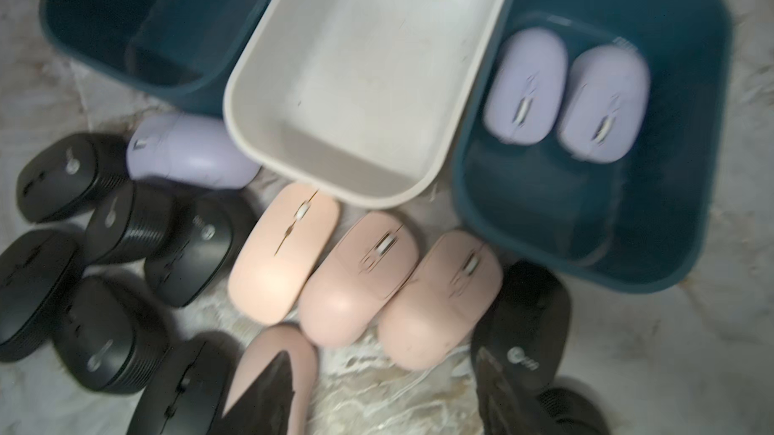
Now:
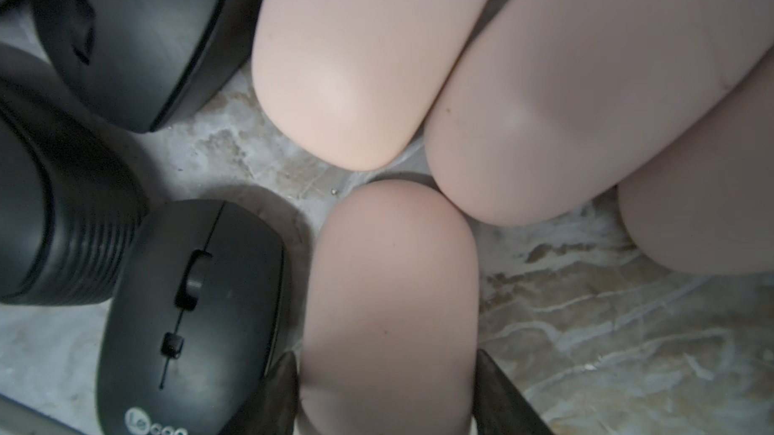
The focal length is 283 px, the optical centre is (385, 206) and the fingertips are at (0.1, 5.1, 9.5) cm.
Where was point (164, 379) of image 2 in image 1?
[163, 429]
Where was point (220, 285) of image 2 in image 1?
[197, 381]
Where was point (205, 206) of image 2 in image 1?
[196, 343]
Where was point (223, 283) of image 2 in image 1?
[199, 380]
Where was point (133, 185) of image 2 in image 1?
[165, 334]
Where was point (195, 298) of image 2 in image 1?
[185, 387]
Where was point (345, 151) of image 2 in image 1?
[262, 315]
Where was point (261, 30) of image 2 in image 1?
[236, 263]
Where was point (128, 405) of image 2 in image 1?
out of view
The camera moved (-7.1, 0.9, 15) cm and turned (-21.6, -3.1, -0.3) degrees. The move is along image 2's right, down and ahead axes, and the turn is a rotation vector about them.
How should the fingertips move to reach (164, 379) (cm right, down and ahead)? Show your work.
In image 1: (163, 429)
Lens distortion: small, but non-square pixels can throw off triangulation
Estimated depth ≈ 8.8 cm
Right of the camera ≈ -6.9 cm
Down from the camera ≈ 5.0 cm
Offset = (right, down, depth) - fingertips = (-6.9, 5.0, 8.8) - (0.1, 5.1, 9.5) = (-7.0, -0.1, -0.7) cm
Between the fingers? no
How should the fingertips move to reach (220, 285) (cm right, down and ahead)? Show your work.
In image 1: (197, 381)
Lens distortion: small, but non-square pixels can throw off triangulation
Estimated depth ≈ 9.1 cm
Right of the camera = (x - centre x) × depth / focal length = (220 - 385) × 9.1 / 283 = -5.3 cm
Down from the camera = (y - centre y) × depth / focal length = (285 - 206) × 9.1 / 283 = 2.5 cm
Offset = (right, down, depth) - fingertips = (-5.3, 2.5, 9.1) - (0.1, 5.1, 9.5) = (-5.4, -2.6, -0.4) cm
Between the fingers? no
